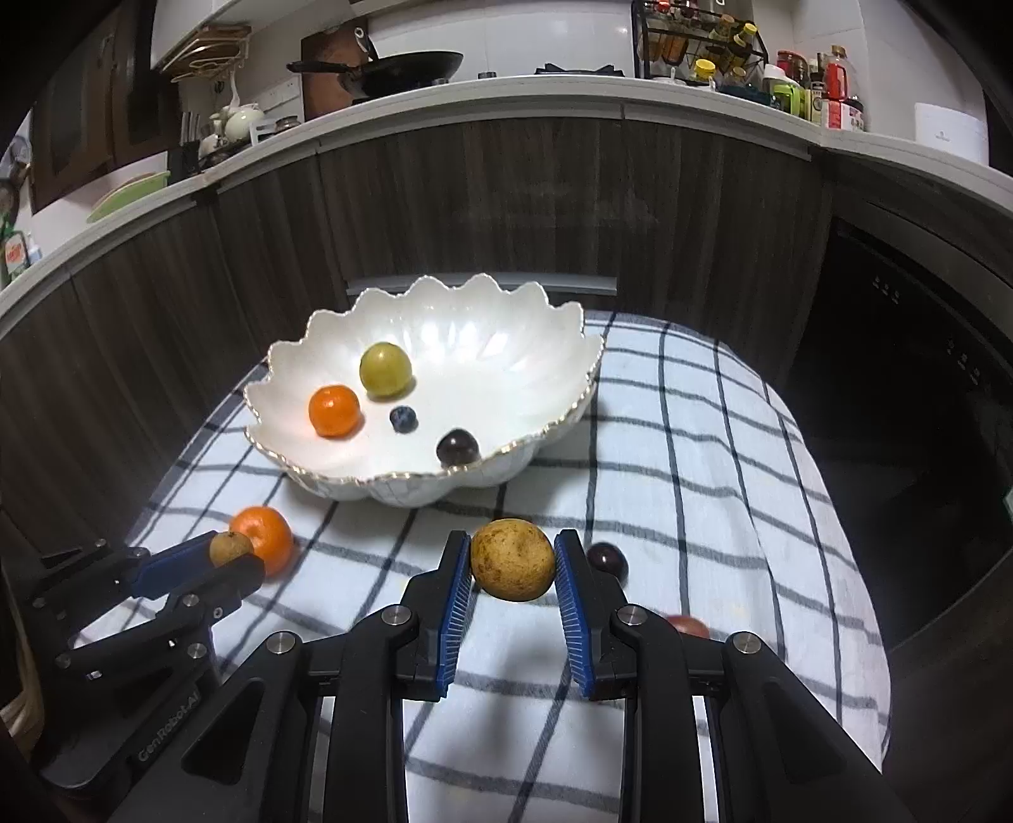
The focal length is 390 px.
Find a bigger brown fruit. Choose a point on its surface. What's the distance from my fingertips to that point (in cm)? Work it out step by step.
Where the fingertips would meet: at (514, 544), depth ≈ 12.9 cm
Bigger brown fruit: at (512, 560), depth ≈ 10.7 cm
Forward = object depth - fingertip depth = 10.7 - 12.9 = -2.2 cm
Right of the fingertips ≈ -0.1 cm
Down from the fingertips ≈ -0.1 cm
Distance = √(forward² + right² + down²) = √((-2.2)² + (-0.1)² + (-0.1)²) = 2.2 cm
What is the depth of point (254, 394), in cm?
25.9
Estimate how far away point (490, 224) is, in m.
0.65
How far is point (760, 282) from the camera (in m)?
0.60
